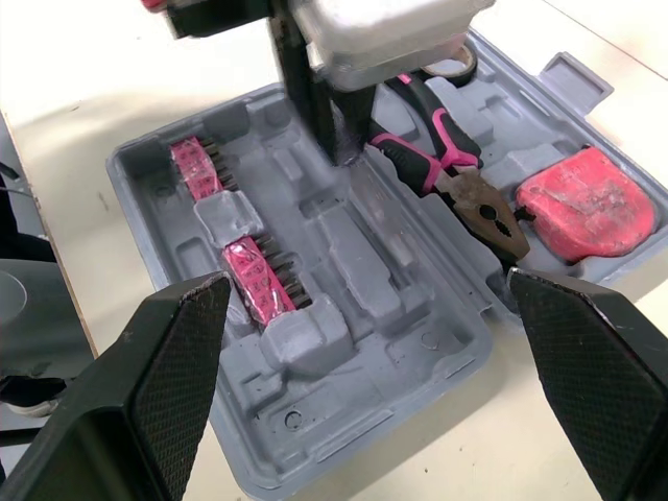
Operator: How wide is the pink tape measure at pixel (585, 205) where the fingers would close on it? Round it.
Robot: 6 centimetres
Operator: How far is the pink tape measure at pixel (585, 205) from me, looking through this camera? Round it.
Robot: 20 centimetres
